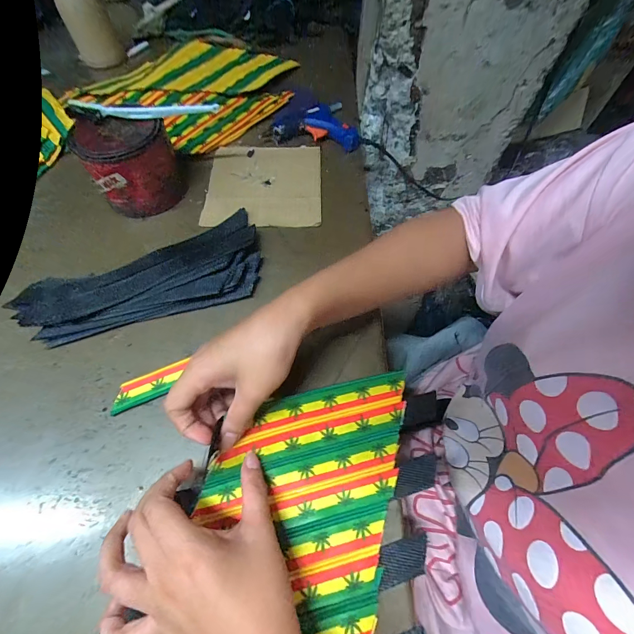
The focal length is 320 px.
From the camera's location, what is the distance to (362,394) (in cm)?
30.1

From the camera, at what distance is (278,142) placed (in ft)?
1.588

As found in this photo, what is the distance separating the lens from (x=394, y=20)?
1.158 ft

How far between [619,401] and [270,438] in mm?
233

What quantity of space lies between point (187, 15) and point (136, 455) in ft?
2.700

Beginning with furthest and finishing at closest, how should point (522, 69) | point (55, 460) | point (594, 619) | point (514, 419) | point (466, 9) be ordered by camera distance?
point (522, 69)
point (466, 9)
point (55, 460)
point (514, 419)
point (594, 619)

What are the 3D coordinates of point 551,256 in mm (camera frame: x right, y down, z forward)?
(184, -47, 254)

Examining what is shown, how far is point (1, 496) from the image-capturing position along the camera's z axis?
26.6 centimetres

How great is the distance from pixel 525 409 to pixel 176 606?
0.842 ft

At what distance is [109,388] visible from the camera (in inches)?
12.16

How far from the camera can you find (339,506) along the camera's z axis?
26.1 centimetres

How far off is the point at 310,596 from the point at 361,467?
9.5 centimetres

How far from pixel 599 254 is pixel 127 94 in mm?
653

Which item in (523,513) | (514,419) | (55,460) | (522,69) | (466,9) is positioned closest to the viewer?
(523,513)

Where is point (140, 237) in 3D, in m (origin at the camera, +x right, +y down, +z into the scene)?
(-0.220, -0.099, 0.401)

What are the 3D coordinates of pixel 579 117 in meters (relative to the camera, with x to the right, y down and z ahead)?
(0.597, -0.453, 0.735)

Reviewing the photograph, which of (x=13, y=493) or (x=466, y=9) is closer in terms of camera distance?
(x=13, y=493)

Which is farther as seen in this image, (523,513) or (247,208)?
(247,208)

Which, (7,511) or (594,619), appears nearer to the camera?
(594,619)

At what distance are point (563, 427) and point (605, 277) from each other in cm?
9.8

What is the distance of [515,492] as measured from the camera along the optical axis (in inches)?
9.24

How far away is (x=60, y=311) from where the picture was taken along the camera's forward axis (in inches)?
12.82

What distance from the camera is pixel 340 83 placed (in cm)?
83.3
